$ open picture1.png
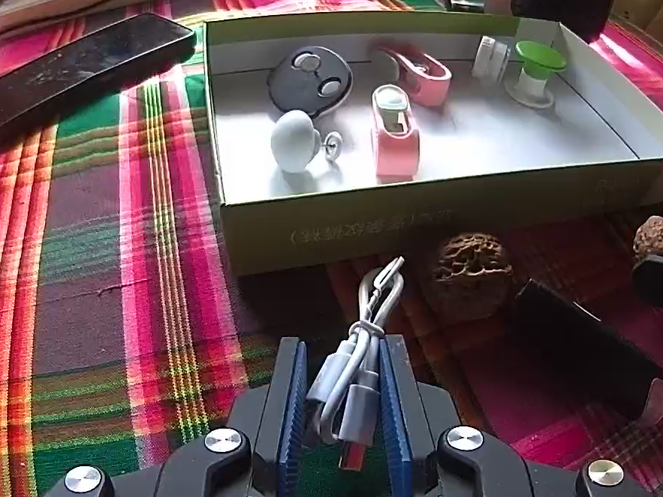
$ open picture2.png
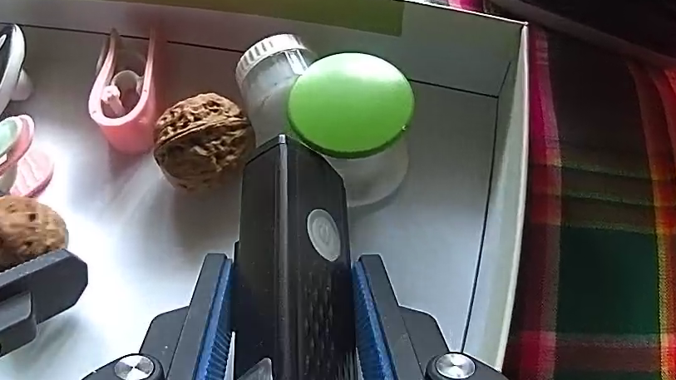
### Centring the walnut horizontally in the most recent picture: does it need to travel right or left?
Right.

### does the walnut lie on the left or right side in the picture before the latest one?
Right.

